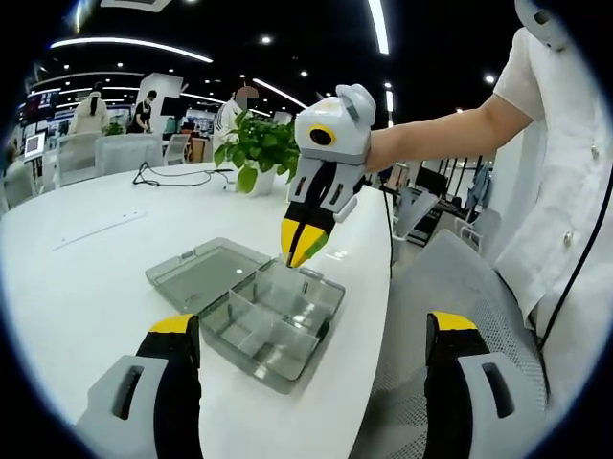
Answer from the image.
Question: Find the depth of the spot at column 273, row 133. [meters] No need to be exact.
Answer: The z-distance from the camera to the spot at column 273, row 133 is 0.62 m.

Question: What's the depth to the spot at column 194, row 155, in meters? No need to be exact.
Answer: Along the camera's viewing axis, the spot at column 194, row 155 is 3.73 m out.

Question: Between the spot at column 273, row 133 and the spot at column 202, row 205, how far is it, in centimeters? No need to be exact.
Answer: Taking depth into account, the spot at column 202, row 205 and the spot at column 273, row 133 are 33 cm apart.

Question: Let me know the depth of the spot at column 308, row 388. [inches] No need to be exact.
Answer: From the lens, the spot at column 308, row 388 is about 6 in away.

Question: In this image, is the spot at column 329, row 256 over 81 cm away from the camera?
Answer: no

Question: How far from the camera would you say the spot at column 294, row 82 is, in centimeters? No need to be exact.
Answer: In this image, the depth of the spot at column 294, row 82 is roughly 395 cm.

